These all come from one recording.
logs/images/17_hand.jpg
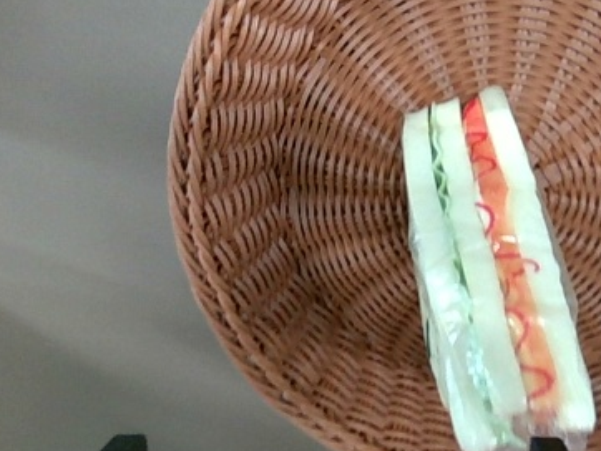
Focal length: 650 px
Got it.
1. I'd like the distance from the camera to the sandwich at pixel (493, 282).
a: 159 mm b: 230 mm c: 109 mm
b: 230 mm
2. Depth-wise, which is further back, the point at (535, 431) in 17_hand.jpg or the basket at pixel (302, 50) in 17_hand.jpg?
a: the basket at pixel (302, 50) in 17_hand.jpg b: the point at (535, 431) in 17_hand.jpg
a: the basket at pixel (302, 50) in 17_hand.jpg
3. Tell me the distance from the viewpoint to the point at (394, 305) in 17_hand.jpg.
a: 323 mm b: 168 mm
a: 323 mm
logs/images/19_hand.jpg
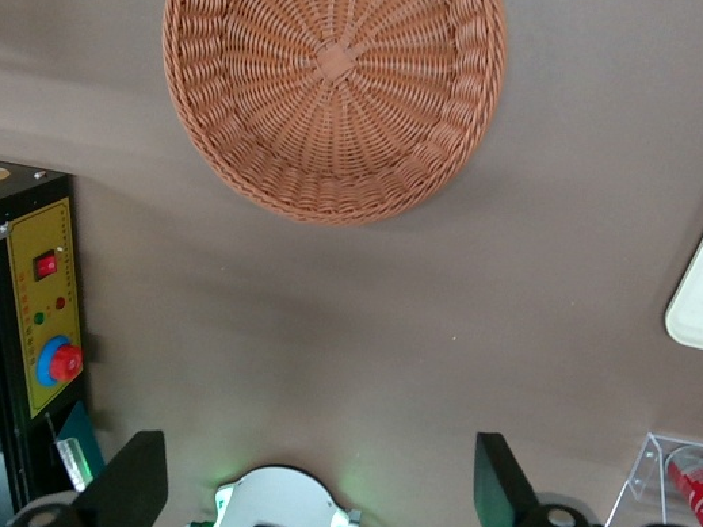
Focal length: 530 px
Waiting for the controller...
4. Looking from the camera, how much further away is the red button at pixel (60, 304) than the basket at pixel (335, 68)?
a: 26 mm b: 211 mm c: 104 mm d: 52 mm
c: 104 mm
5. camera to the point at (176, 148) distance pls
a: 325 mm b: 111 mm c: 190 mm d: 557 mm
d: 557 mm
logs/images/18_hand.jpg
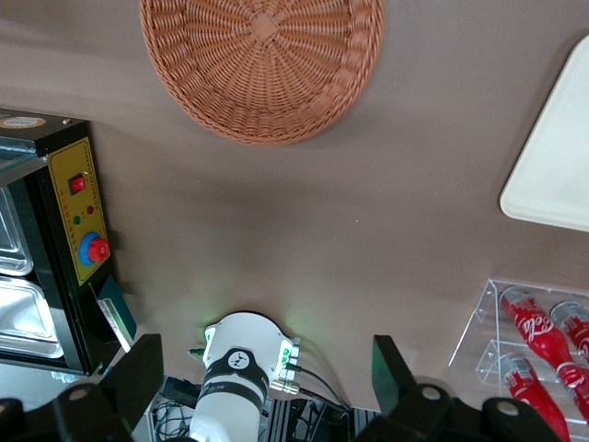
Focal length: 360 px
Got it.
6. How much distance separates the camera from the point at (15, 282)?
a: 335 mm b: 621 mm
b: 621 mm
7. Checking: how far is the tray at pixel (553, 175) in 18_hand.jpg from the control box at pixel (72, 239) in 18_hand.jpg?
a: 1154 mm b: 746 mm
b: 746 mm
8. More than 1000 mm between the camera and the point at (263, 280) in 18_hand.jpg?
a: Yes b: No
b: No
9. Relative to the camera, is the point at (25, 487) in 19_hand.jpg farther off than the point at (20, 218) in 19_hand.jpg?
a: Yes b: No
a: Yes
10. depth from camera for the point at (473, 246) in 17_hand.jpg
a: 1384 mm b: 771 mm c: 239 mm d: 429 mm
c: 239 mm
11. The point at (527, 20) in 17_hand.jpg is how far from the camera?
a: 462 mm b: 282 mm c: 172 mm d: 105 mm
b: 282 mm
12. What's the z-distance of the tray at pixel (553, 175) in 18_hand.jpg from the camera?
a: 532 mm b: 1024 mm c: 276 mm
a: 532 mm
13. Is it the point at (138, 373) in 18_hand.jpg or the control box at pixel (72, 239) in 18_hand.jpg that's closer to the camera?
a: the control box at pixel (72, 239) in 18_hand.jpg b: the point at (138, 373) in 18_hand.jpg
b: the point at (138, 373) in 18_hand.jpg
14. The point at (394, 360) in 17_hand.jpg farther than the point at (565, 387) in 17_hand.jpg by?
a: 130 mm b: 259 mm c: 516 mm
a: 130 mm
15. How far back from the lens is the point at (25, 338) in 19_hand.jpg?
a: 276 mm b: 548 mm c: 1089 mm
b: 548 mm
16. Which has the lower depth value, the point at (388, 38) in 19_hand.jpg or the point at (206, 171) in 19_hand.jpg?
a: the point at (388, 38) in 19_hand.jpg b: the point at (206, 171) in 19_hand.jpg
a: the point at (388, 38) in 19_hand.jpg
